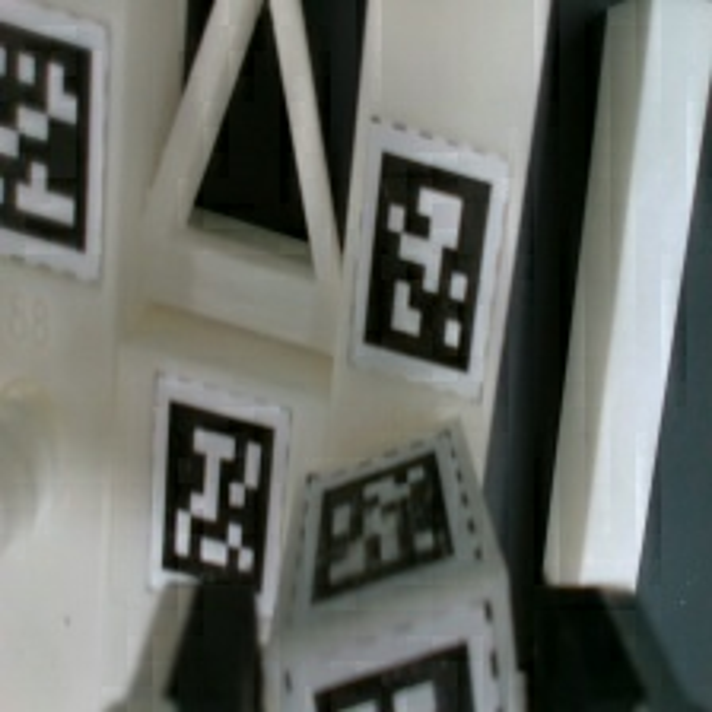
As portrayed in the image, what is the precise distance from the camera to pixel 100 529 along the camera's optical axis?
0.101 metres

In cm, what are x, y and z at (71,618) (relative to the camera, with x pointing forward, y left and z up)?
(10.4, 6.0, -3.1)

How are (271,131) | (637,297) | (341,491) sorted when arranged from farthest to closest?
(271,131) > (637,297) > (341,491)

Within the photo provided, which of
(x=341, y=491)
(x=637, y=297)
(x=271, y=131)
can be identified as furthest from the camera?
(x=271, y=131)

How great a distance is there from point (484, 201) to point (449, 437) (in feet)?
0.083

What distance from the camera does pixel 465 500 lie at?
0.078m

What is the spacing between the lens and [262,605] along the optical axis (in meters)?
0.104

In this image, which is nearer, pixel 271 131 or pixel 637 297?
pixel 637 297

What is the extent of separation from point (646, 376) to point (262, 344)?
0.129 m

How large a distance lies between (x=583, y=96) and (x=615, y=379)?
0.192 feet

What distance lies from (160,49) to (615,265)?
0.457 ft

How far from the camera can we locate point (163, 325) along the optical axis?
0.100 metres

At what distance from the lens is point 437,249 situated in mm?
94

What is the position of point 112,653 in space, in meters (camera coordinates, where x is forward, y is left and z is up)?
(0.106, 0.052, -0.036)

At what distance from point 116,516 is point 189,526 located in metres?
0.014

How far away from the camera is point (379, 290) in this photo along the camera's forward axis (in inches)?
3.73

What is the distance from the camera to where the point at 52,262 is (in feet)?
0.307

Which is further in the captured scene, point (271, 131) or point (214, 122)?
point (271, 131)

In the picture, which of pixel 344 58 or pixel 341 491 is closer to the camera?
pixel 341 491

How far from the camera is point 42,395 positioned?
3.82 inches

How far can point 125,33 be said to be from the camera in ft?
0.293

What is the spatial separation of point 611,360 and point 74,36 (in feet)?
0.512

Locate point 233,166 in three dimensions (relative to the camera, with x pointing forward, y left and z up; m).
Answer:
(0.184, 0.047, 0.038)
